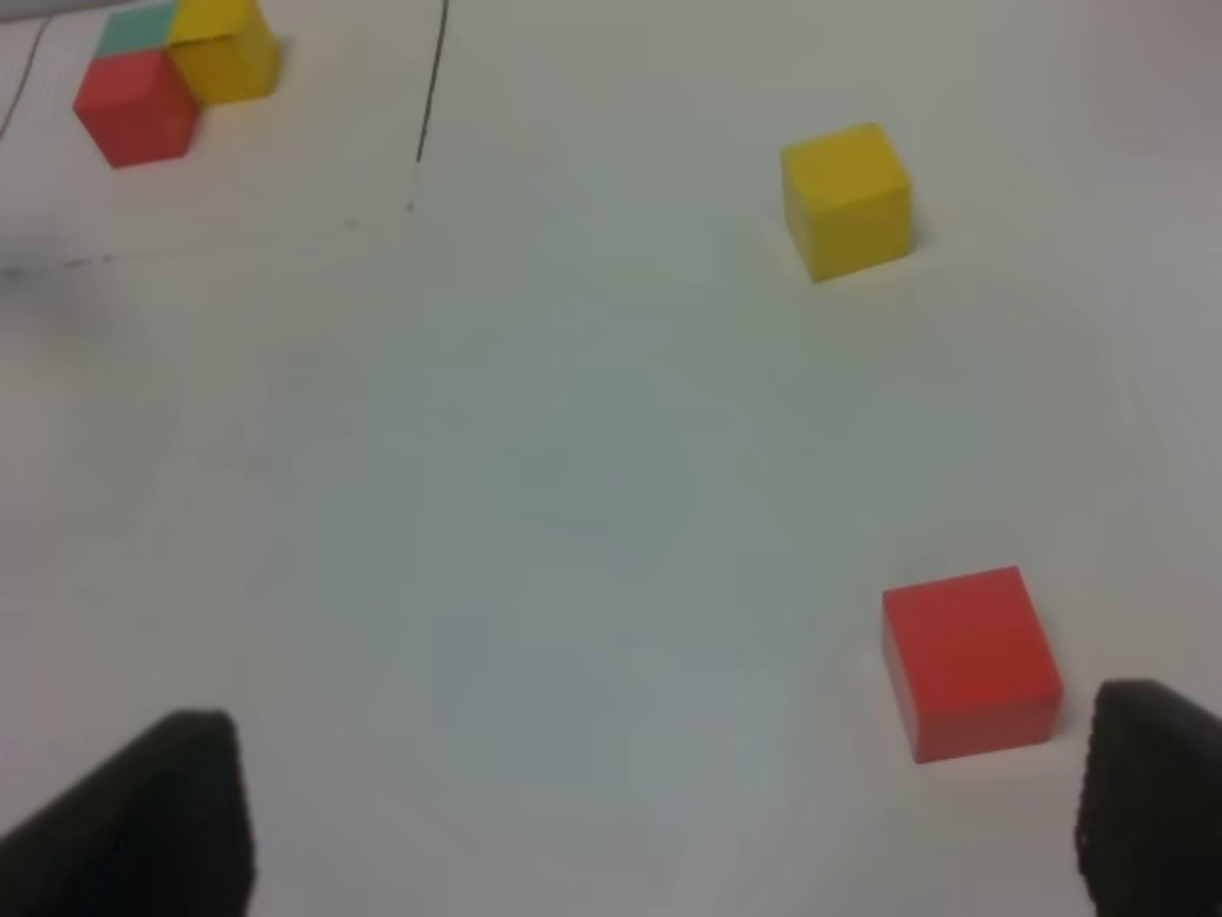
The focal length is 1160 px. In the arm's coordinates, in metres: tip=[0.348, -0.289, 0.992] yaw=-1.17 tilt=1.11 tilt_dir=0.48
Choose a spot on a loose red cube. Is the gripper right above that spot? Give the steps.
Loose red cube: at (972, 660)
Spot straight below the gripper: below the image
Error right in the image: about 0.075 m
Error up in the image: about 0.103 m
Image right, in the arm's axes = (cos(yaw), sin(yaw)) = (cos(-1.17), sin(-1.17)) = (0.390, -0.921)
Image up, in the arm's axes = (-sin(yaw), cos(yaw)) = (0.921, 0.390)
Move = error right * image right + error up * image up = 0.075 * (0.390, -0.921) + 0.103 * (0.921, 0.390) = (0.124, -0.029) m
Goal = tip + move = (0.348, -0.289) + (0.124, -0.029) = (0.472, -0.318) m
Length of the move = sqrt(0.124^2 + (-0.029)^2) = 0.127 m
Lined up (within 0.02 m)? 0.127 >= 0.02, so no
